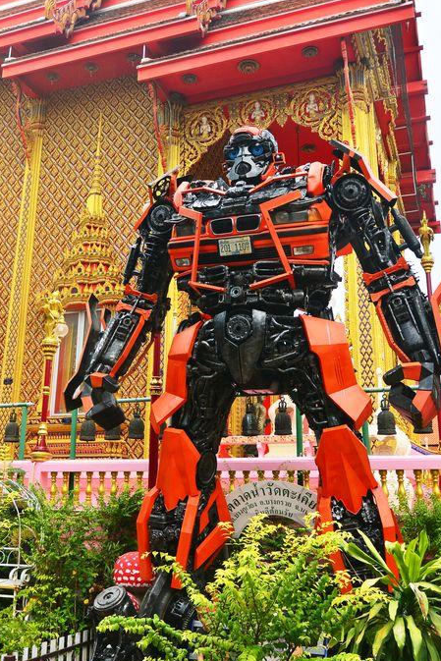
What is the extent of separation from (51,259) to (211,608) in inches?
338

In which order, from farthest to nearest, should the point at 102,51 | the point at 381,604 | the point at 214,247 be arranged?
the point at 102,51, the point at 214,247, the point at 381,604

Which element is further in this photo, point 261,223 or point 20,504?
point 20,504

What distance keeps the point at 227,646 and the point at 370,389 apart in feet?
14.0

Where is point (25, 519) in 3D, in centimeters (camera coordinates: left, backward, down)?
(156, -569, 150)

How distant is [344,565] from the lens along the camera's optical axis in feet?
13.4

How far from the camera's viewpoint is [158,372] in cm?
626

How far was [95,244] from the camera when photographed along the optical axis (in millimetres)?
10275

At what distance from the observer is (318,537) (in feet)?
10.4

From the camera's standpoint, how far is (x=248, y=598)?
2899 millimetres

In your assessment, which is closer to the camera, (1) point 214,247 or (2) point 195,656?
(2) point 195,656

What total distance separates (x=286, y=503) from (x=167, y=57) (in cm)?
682

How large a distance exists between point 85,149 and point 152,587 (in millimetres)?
8206

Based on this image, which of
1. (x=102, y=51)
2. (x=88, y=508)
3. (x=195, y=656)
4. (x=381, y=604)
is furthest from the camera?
(x=102, y=51)

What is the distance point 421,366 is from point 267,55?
6.44 metres

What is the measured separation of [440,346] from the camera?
4414 millimetres

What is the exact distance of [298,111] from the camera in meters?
9.83

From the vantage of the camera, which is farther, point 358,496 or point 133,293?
point 133,293

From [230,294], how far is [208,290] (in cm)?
17

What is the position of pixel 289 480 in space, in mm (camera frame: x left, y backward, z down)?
(-545, -5744, 1193)

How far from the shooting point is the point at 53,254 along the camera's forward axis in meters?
10.8

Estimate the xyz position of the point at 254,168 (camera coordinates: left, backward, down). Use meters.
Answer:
(-0.24, -4.93, -1.14)

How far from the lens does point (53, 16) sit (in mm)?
10687
